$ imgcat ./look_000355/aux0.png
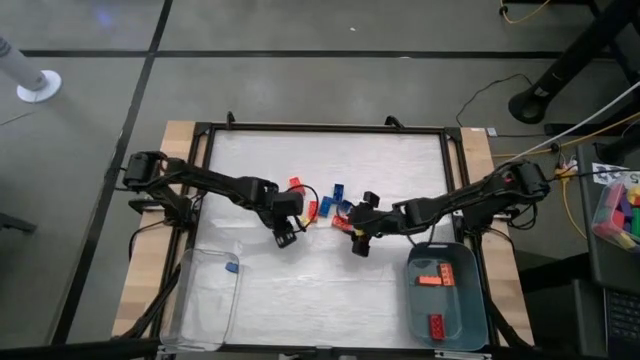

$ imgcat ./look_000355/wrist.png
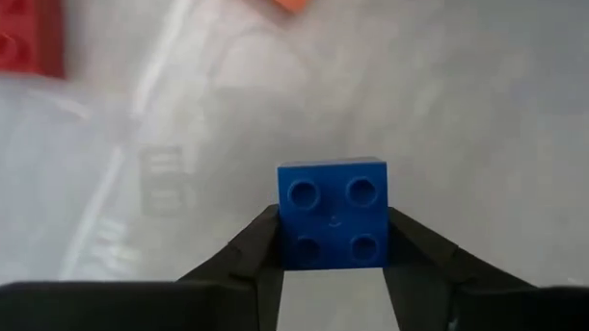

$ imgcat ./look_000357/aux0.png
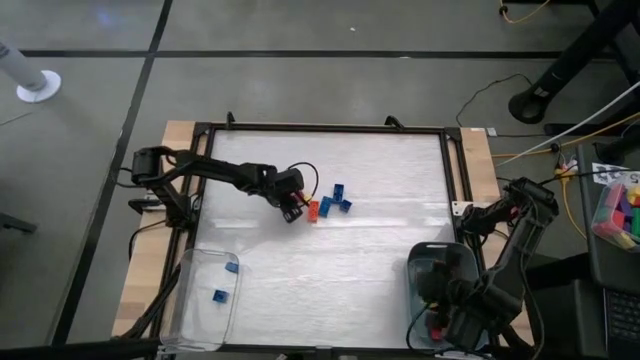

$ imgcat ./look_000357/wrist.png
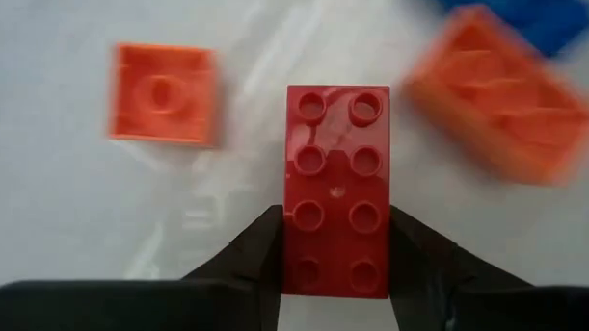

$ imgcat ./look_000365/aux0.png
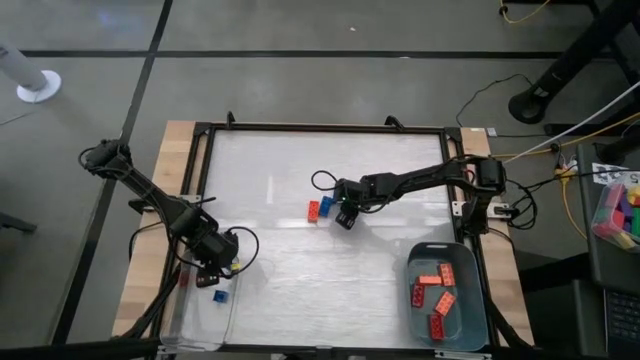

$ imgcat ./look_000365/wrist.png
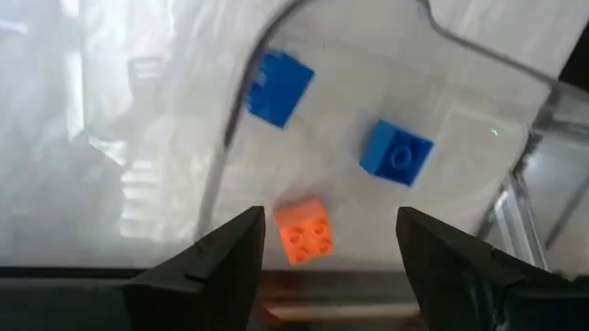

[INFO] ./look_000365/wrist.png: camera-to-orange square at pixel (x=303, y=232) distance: 215 mm.
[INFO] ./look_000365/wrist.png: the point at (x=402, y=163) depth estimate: 198 mm.
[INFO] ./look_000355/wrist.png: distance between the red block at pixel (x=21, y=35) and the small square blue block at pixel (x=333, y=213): 120 mm.
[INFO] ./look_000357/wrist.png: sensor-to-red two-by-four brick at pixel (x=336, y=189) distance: 90 mm.
